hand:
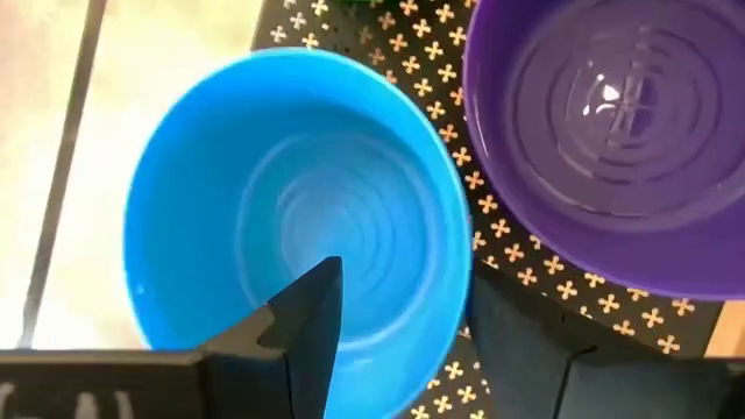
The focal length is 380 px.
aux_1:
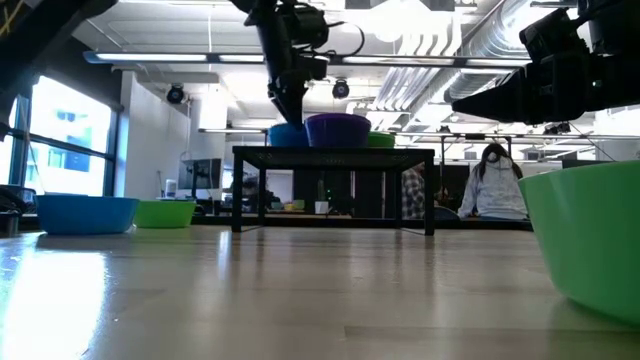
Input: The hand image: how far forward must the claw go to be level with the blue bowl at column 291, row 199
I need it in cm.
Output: Roughly 4.2 cm.
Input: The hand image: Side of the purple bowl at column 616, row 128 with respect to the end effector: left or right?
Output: Right.
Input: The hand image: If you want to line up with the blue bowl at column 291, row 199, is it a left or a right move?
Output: Left.
